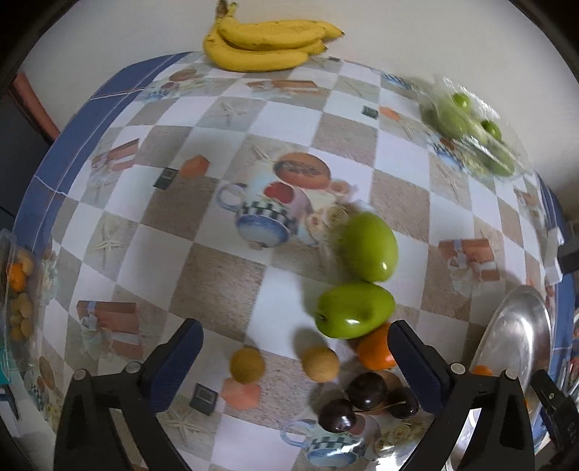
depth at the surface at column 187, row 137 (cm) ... 20.2
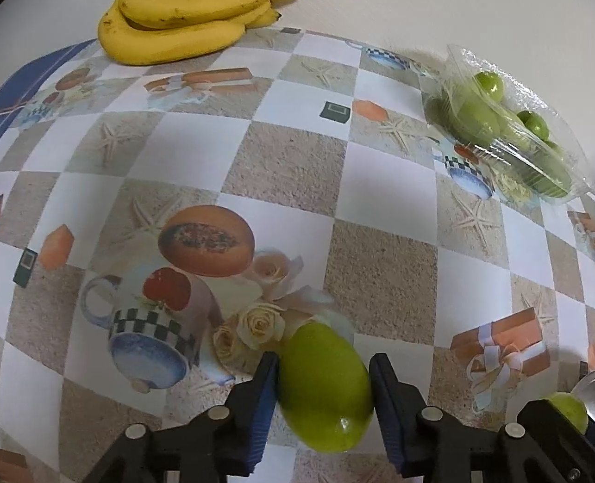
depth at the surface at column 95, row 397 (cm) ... 10.3
